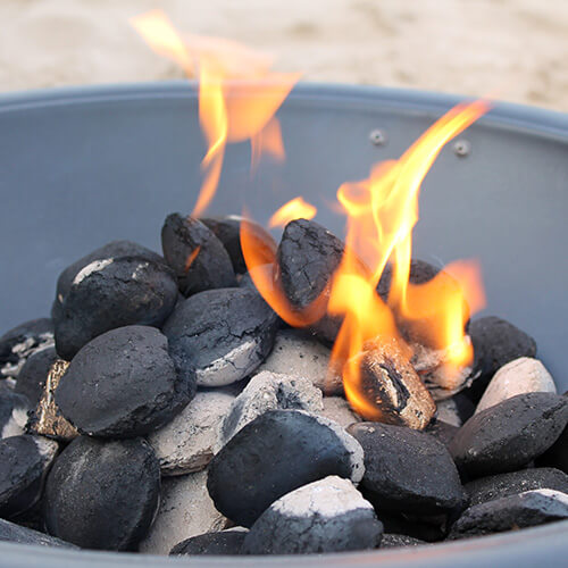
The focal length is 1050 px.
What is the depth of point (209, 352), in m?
0.40
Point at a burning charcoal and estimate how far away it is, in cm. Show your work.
Pixel: (278, 461)
Endpoints: (208, 489), (348, 434)
Size in pixels = √((348 - 208)² + (489 - 434)²) = 150 px
True size ≈ 4.9 cm
Distance from the camera = focal length × true size / size in pixels = 1050 × 4.9 / 150 = 34.3 cm
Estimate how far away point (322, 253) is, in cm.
40.8
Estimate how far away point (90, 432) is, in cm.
37.1
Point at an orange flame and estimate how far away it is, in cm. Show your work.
Pixel: (222, 92)
Endpoints: (160, 10), (258, 151)
Size in pixels = √((258 - 160)² + (151 - 10)²) = 172 px
True size ≈ 8.6 cm
Distance from the camera = focal length × true size / size in pixels = 1050 × 8.6 / 172 = 52.5 cm
